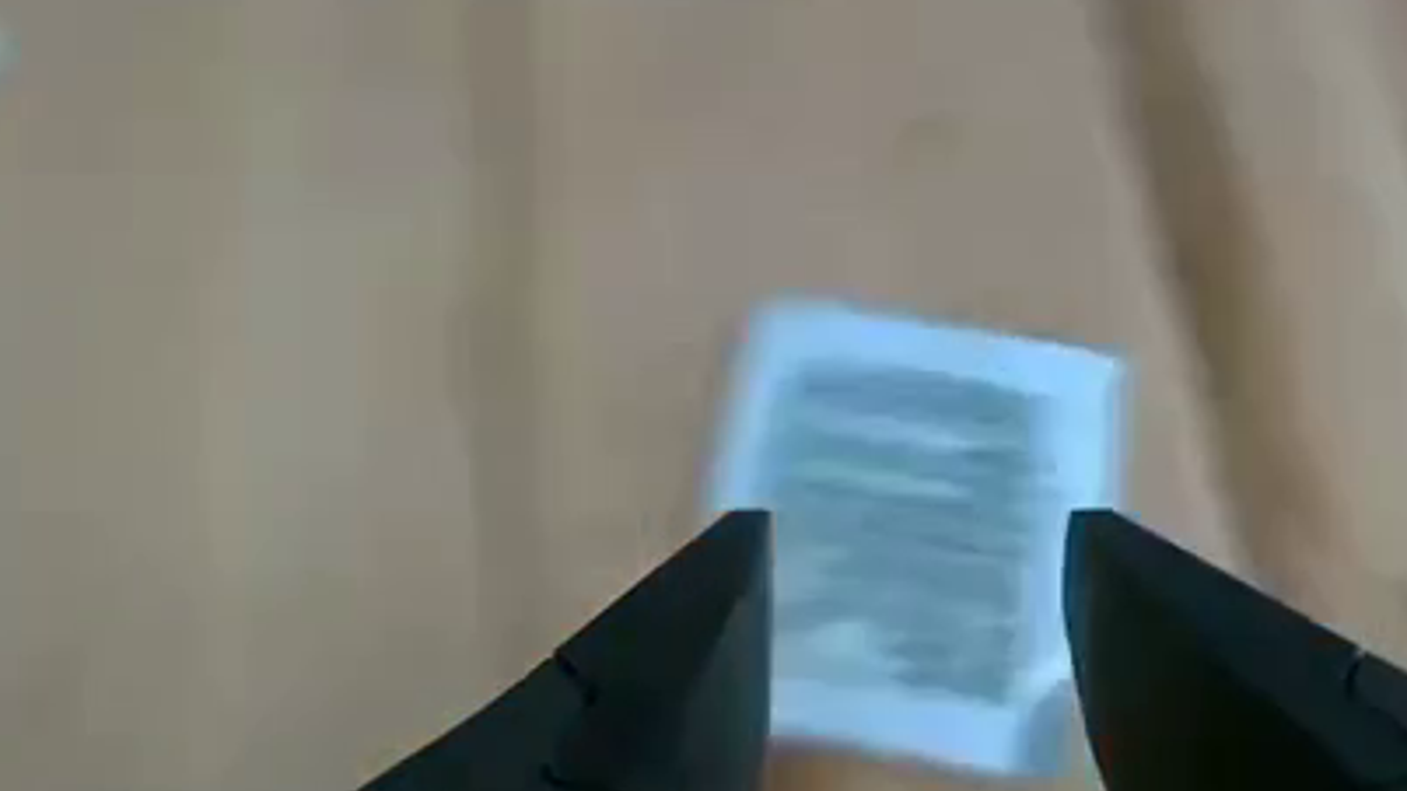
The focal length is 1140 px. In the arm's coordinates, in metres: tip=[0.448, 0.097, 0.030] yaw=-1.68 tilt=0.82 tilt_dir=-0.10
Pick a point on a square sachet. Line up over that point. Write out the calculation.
Square sachet: pixel (908, 533)
Where the gripper would land: (911, 634)
Offset right in the image ≈ 0.000 m
Offset up in the image ≈ 0.012 m
Image right, in the arm's axes = (cos(yaw), sin(yaw)) = (cos(-1.68), sin(-1.68)) = (-0.109, -0.994)
Image up, in the arm's axes = (-sin(yaw), cos(yaw)) = (0.994, -0.109)
Move = offset right × image right + offset up × image up = 0.000 × (-0.109, -0.994) + 0.012 × (0.994, -0.109) = (0.012, -0.001) m
New position = tip + move = (0.448, 0.097) + (0.012, -0.001) = (0.460, 0.096) m
Length of the move = √(0.012² + (-0.001)²) = 0.012 m
Lined up before the move (within 0.02 m)? 0.012 < 0.02, so yes
